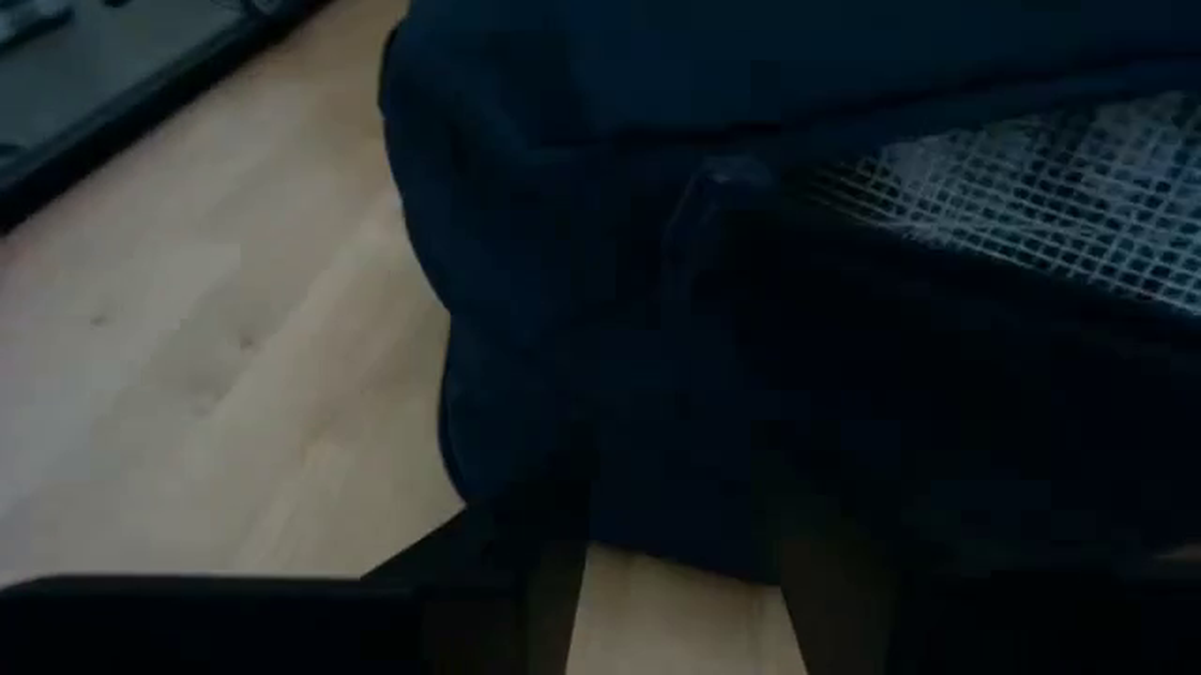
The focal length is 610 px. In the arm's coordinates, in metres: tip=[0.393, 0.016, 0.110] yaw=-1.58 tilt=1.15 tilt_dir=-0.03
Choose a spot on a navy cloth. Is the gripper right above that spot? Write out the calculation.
Navy cloth: pixel (498, 132)
Spot straight below the gripper: (620, 668)
Error right in the image ≈ -0.037 m
Error up in the image ≈ 0.068 m
Image right, in the arm's axes = (cos(yaw), sin(yaw)) = (cos(-1.58), sin(-1.58)) = (-0.009, -1.000)
Image up, in the arm's axes = (-sin(yaw), cos(yaw)) = (1.000, -0.009)
Move = error right × image right + error up × image up = -0.037 × (-0.009, -1.000) + 0.068 × (1.000, -0.009) = (0.068, 0.036) m
Goal = tip + move = (0.393, 0.016) + (0.068, 0.036) = (0.461, 0.052) m
Length of the move = √(0.068² + 0.036²) = 0.077 m
Lined up (within 0.02 m)? 0.077 ≥ 0.02, so no
